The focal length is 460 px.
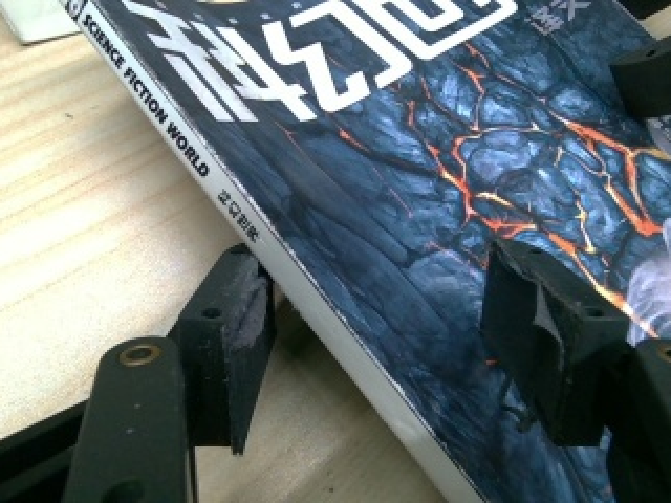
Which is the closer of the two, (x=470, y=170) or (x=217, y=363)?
(x=217, y=363)

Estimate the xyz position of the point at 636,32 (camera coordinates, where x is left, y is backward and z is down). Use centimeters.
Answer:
(-11.5, -17.0, -8.4)

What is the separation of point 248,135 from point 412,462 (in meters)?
0.078

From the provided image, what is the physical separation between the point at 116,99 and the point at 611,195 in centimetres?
14.2

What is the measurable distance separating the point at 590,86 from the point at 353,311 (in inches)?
5.16

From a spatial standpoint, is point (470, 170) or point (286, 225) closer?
point (286, 225)

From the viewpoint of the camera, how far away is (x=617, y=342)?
0.066 metres

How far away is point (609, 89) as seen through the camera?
15.8cm

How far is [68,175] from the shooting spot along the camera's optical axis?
0.380ft

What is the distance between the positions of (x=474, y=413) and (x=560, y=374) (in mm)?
19

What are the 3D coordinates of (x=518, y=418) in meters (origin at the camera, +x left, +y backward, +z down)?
(-0.034, -0.083, 0.031)

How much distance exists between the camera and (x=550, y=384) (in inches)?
2.81

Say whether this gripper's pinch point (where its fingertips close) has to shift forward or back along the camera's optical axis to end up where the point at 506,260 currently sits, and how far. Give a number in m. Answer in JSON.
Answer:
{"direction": "back", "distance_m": 0.027}

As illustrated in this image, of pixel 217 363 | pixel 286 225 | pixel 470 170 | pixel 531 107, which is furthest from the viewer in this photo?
pixel 531 107

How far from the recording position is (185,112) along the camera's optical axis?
3.48 inches

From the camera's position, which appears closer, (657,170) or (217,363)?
(217,363)

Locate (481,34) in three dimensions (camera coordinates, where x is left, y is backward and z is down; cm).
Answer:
(-5.2, -15.9, -7.7)

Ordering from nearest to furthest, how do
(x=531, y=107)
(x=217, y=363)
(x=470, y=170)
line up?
(x=217, y=363) < (x=470, y=170) < (x=531, y=107)

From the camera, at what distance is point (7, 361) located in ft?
0.304

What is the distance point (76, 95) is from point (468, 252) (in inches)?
4.57

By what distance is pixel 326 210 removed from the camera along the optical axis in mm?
97

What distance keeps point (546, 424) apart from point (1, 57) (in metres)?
0.167

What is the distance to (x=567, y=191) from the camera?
0.120 m

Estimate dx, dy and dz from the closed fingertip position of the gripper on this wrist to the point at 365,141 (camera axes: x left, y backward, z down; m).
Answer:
(0.004, -0.002, -0.034)

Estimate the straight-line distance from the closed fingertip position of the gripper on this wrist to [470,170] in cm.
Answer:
3.6

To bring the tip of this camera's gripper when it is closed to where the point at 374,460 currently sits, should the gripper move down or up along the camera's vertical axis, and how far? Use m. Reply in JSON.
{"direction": "down", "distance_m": 0.038}

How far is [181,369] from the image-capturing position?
62 millimetres
